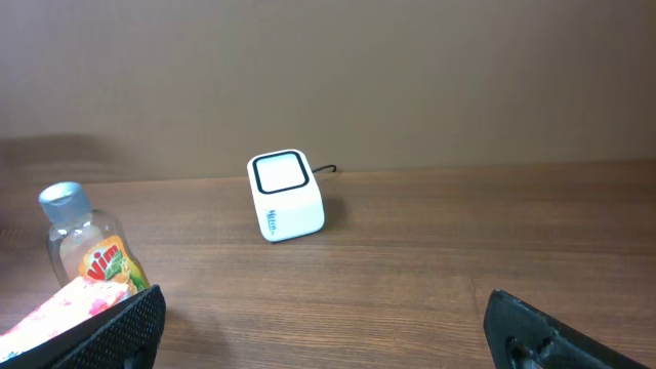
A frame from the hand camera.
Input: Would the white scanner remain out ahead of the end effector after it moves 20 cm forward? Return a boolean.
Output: true
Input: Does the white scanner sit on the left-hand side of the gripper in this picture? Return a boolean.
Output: true
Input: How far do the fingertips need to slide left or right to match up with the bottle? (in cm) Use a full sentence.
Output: In the left-right direction, the bottle is displaced from the claw by 20.4 cm left.
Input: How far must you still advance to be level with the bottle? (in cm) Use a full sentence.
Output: The along-axis distance from the fingertips to the bottle works out to 16.1 cm.
